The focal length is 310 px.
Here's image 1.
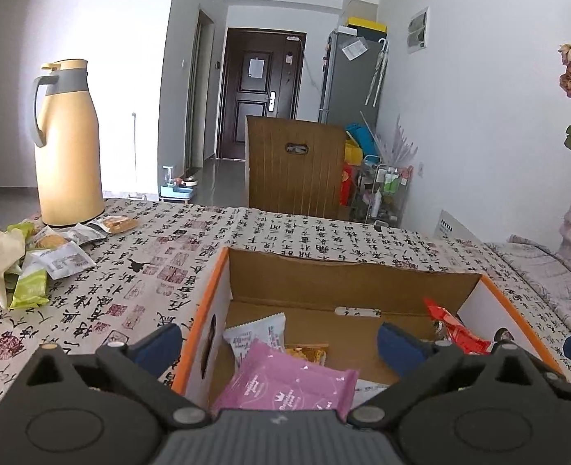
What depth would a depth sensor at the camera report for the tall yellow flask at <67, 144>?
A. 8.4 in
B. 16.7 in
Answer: B
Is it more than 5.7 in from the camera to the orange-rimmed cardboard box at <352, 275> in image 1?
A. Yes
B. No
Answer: A
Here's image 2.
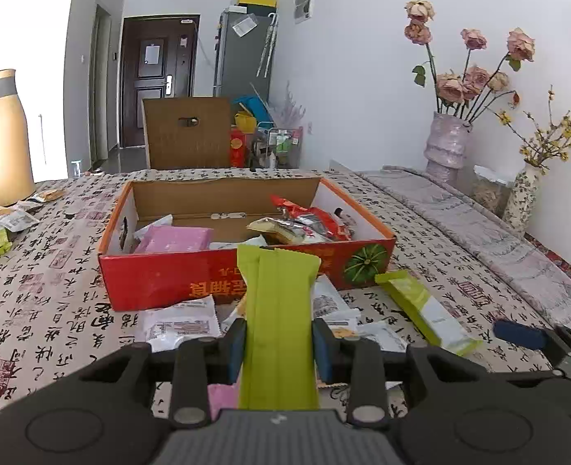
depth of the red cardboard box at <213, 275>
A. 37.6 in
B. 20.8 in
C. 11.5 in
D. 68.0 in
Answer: C
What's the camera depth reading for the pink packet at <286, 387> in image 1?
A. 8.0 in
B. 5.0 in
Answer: A
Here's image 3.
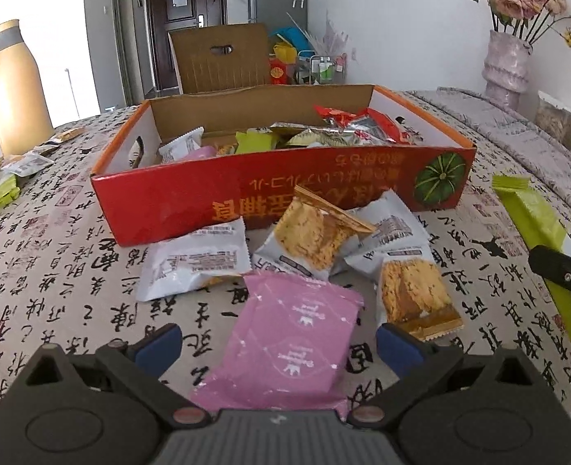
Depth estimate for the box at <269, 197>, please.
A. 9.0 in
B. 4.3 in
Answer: A
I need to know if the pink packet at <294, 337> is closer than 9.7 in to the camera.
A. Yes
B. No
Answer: A
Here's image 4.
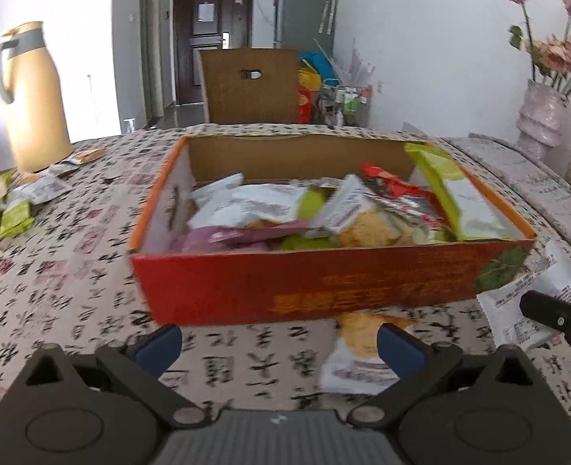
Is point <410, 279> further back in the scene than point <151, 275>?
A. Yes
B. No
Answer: A
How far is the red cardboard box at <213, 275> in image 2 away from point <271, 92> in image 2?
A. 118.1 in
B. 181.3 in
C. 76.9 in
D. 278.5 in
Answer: A
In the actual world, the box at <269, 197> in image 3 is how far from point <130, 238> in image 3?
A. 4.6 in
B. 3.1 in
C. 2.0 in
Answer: A
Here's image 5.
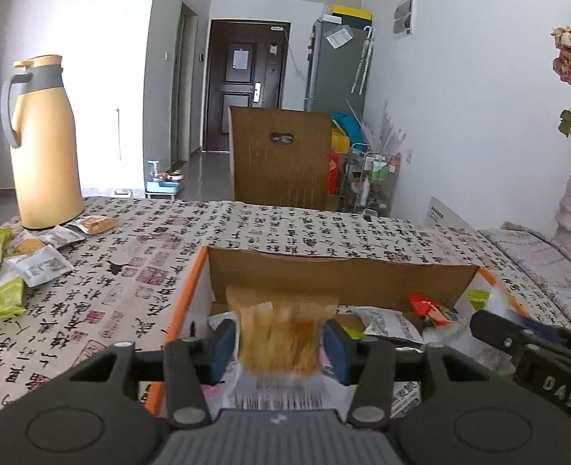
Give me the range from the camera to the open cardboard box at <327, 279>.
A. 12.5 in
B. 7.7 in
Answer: A
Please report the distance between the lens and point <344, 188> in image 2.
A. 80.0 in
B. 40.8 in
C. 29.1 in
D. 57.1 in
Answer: C
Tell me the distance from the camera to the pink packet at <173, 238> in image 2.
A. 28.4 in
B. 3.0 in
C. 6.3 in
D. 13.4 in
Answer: D
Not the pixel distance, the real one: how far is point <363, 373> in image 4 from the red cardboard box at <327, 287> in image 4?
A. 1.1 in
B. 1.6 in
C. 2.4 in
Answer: C
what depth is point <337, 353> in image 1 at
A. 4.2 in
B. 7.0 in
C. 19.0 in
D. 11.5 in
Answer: D
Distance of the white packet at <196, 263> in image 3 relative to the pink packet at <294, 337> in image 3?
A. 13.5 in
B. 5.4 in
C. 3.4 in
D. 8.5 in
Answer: C
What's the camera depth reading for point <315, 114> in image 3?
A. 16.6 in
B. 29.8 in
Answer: A
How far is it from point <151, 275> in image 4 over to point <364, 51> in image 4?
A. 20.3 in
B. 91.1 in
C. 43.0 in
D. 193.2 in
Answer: B
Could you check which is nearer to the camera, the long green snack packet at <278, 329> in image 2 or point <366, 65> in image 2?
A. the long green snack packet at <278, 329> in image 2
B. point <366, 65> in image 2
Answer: A
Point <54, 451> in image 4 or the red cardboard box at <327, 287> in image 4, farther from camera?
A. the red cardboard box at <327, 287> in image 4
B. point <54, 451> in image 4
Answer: A
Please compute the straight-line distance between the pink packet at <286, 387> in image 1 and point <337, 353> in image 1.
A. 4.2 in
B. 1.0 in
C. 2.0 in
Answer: A
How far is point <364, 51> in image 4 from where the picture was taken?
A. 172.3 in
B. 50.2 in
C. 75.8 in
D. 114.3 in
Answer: C
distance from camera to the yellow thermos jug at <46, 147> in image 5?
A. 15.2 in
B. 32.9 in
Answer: A
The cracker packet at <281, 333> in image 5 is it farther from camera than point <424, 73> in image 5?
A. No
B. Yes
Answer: A
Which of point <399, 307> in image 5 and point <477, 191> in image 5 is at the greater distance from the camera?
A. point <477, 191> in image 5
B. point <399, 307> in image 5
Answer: A
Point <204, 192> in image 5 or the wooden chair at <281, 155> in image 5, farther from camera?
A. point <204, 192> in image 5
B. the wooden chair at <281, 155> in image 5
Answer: A
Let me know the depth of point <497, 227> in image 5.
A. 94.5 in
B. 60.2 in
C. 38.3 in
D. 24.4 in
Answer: C
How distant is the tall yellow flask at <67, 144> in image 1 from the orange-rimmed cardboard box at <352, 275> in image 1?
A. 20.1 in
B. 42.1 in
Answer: A
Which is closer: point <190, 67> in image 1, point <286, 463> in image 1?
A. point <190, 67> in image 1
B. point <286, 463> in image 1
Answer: B
